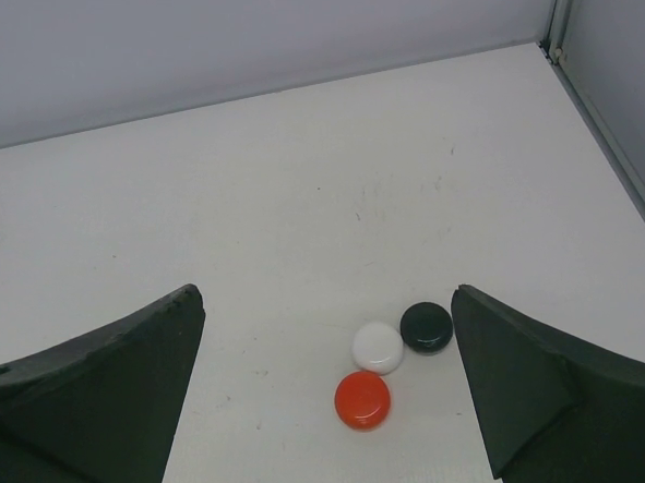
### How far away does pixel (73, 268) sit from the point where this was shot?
0.553 m

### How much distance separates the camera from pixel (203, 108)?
0.705 m

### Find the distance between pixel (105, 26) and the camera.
0.630 m

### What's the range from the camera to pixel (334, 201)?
0.526 m

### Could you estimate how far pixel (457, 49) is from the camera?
0.667 m

